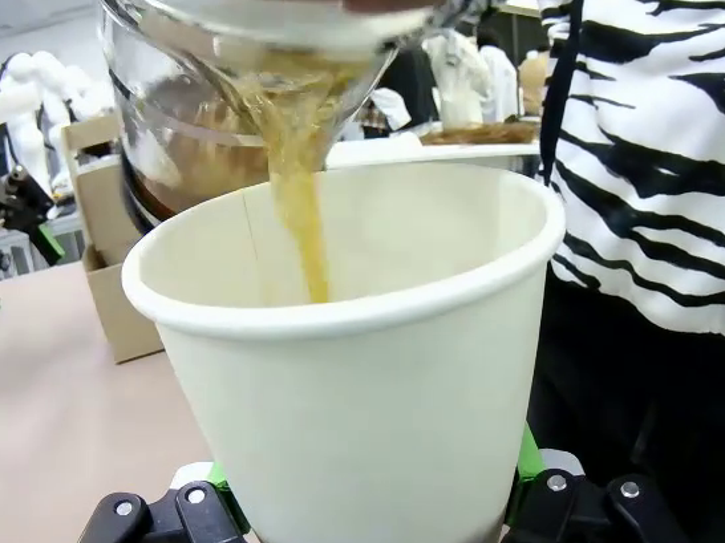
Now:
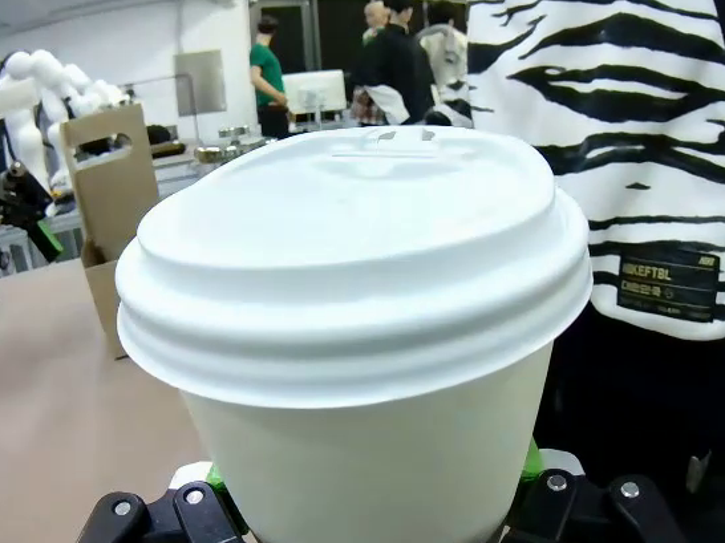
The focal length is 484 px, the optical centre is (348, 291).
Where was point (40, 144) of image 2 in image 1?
[41, 146]
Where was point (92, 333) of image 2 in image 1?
[94, 337]
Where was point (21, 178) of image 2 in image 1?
[23, 182]
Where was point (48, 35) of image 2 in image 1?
[49, 36]
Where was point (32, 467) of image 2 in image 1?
[35, 471]
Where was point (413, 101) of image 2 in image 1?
[415, 104]
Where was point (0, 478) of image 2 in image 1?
[3, 481]
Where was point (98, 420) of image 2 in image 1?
[101, 423]
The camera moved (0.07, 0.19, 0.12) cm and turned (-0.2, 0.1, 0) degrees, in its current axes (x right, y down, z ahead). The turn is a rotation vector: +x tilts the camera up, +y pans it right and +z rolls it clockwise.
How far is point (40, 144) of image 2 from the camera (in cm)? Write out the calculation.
Match in image 1: (41, 146)
Lens distortion: too large to triangulate
Depth ≈ 169.8 cm
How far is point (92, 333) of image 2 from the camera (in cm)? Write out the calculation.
Match in image 1: (94, 337)
Lens distortion: too large to triangulate
Depth ≈ 46.6 cm
